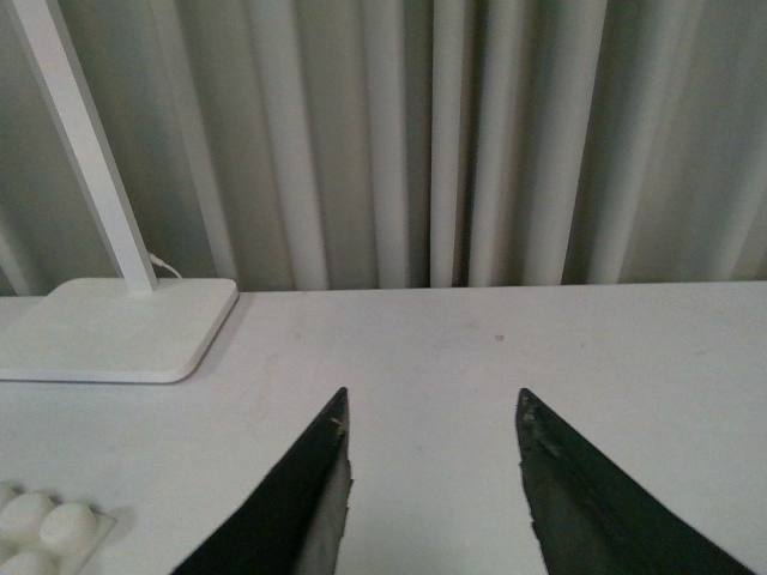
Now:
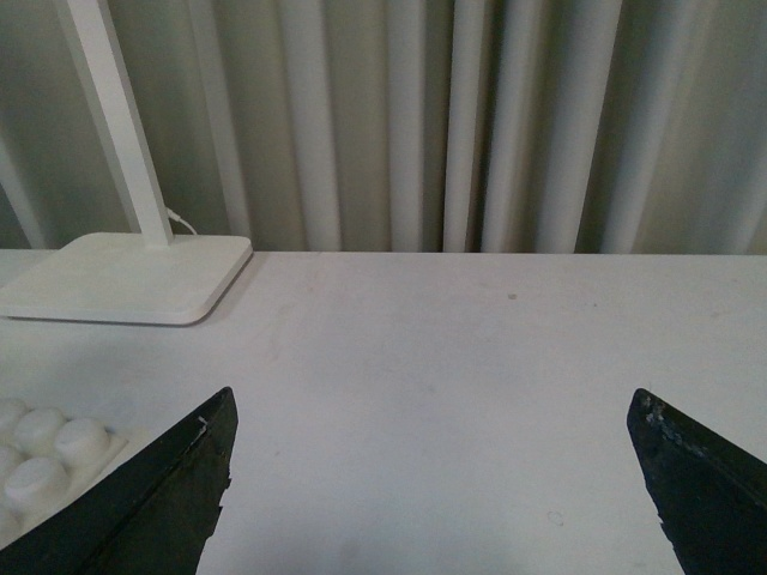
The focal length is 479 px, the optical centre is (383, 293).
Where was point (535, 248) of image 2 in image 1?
[522, 279]
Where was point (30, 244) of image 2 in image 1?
[14, 289]
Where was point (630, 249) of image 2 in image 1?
[618, 278]
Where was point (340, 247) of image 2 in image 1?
[327, 285]
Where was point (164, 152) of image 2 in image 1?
[145, 194]
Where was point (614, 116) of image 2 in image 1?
[597, 148]
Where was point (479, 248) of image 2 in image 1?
[467, 281]
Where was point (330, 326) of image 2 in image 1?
[318, 378]
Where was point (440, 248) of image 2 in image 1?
[427, 283]
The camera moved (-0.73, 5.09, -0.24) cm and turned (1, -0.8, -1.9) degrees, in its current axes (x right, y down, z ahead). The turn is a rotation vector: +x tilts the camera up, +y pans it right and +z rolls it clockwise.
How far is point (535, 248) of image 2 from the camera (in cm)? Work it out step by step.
In image 1: (522, 279)
Lens distortion: small
With the camera's turn undone = (522, 279) rotated by (-1, 0.8, 1.9) degrees = (529, 292)
Disparity in y = 292 - 248 = 44 px
Pixels from centre = 292 - 293 = -1 px
Depth = (focal length * move down - pixels from centre * move ahead) / disparity = (479 * 5.09 - (-1) * (-0.24)) / 44 = (2438.11 - 0.24) / 44 = 2437.87 / 44 = 55.4 cm
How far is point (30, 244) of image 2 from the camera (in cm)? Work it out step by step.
In image 1: (14, 289)
Lens distortion: small
With the camera's turn undone = (14, 289) rotated by (-1, 0.8, 1.9) degrees = (25, 285)
Disparity in y = 285 - 244 = 41 px
Pixels from centre = 285 - 293 = -8 px
Depth = (focal length * move down - pixels from centre * move ahead) / disparity = (479 * 5.09 - (-8) * (-0.24)) / 41 = (2438.11 - 1.92) / 41 = 2436.19 / 41 = 59.4 cm
